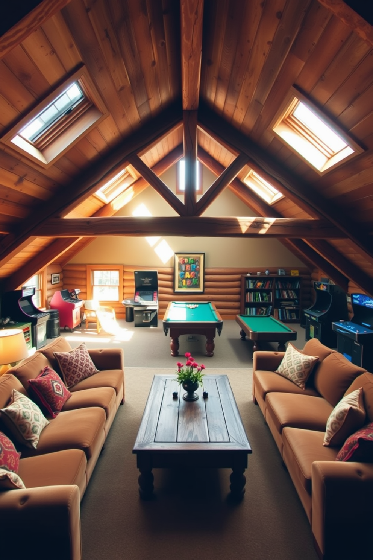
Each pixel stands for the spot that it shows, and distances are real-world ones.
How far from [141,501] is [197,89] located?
480 cm

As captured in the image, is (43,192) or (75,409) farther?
(43,192)

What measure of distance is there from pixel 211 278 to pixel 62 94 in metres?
6.47

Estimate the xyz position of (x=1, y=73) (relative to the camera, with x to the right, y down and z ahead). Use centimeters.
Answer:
(-147, -163, 241)

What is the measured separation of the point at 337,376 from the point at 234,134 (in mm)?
3916

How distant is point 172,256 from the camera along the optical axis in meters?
9.11

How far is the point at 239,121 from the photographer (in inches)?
182

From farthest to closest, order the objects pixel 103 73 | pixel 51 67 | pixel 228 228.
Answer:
pixel 228 228 > pixel 103 73 > pixel 51 67

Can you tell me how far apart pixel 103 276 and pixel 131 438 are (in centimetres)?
643

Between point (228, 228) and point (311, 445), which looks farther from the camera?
point (228, 228)

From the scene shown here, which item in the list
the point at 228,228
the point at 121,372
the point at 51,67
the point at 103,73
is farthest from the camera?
the point at 228,228

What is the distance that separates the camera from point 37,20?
1.81 metres

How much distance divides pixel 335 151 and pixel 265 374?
2.96 meters

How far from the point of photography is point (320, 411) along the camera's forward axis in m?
2.97

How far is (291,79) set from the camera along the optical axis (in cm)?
315

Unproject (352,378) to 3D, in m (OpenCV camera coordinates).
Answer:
(1.63, 0.97, 2.99)

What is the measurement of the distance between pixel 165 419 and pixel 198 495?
659 mm

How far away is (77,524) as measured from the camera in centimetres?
189

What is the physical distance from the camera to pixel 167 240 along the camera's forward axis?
903cm

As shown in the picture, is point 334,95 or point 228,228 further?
point 228,228

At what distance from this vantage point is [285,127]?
4.10m

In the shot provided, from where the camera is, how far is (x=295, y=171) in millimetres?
4719

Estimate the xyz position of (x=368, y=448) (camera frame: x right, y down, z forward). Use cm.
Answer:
(124, 115, 207)
